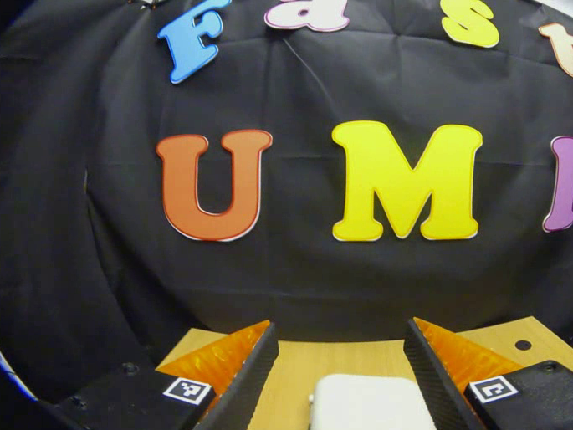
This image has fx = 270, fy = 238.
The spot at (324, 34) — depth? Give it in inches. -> The spot at (324, 34) sits about 19.2 inches away.
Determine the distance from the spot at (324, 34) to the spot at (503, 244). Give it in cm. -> About 71.8 centimetres, straight-line.
